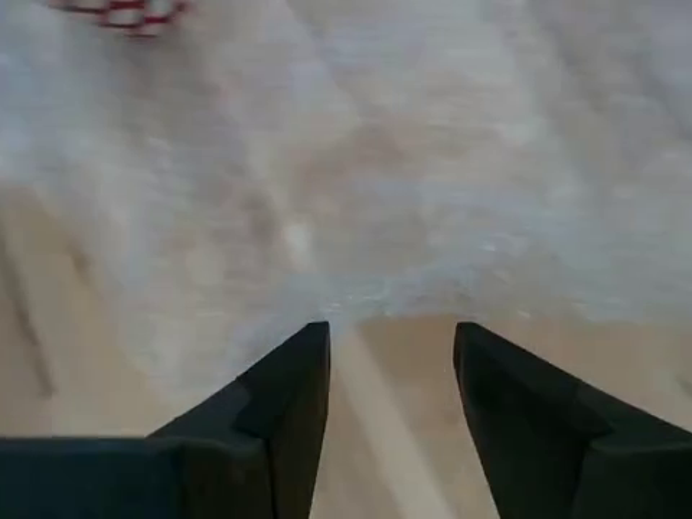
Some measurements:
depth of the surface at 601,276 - 6 inches
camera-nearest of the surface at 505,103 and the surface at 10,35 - the surface at 505,103
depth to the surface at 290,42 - 8 inches
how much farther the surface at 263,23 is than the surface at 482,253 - 2 inches
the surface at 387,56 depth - 7 inches
